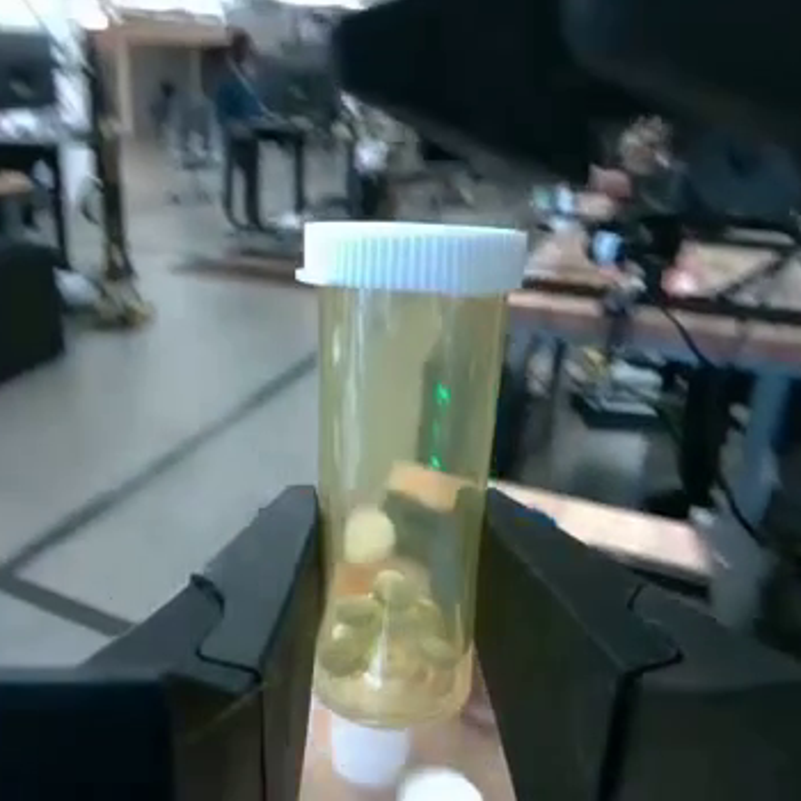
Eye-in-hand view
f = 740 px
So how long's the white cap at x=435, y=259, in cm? around 2.6 centimetres
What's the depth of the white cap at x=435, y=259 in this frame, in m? Maybe 0.081 metres.
